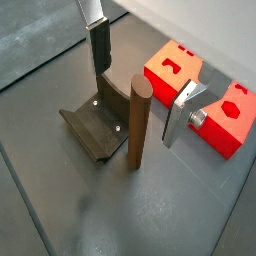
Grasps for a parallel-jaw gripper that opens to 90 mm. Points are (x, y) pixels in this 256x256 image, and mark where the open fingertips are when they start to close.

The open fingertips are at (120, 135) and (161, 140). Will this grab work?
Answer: No

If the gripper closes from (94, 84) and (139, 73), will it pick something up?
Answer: No

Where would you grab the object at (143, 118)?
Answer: [[122, 104], [157, 110]]

